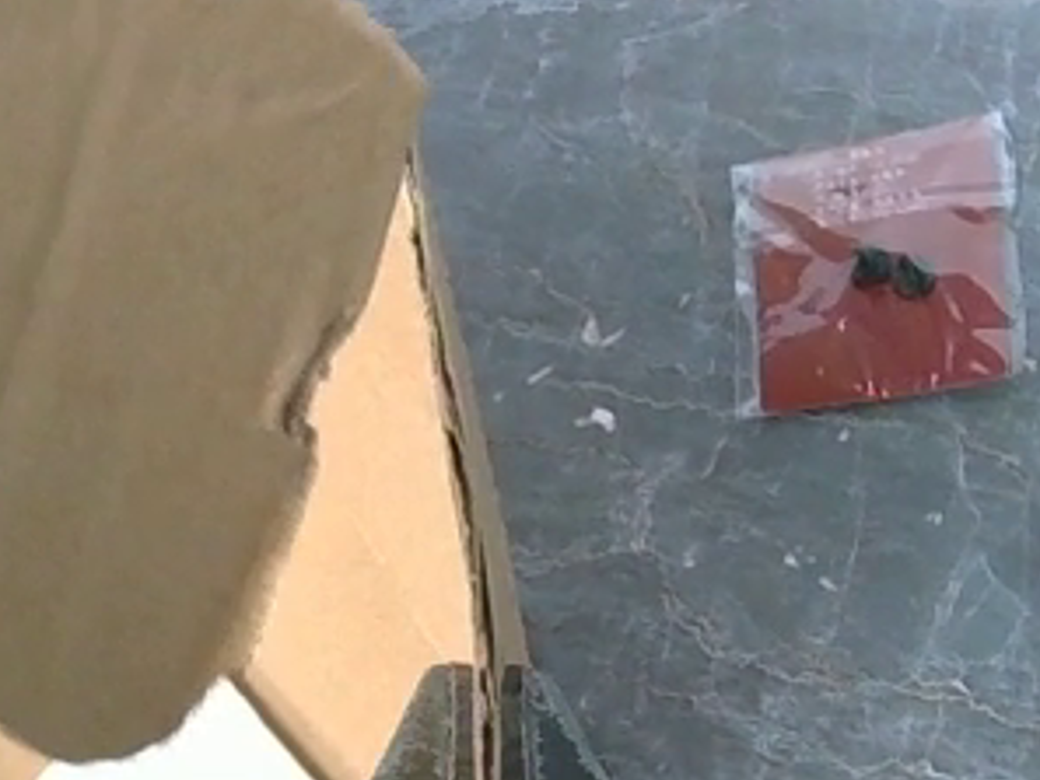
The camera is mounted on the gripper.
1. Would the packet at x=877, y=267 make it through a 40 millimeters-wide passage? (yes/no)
no
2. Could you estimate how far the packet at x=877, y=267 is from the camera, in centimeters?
around 33.2 centimeters
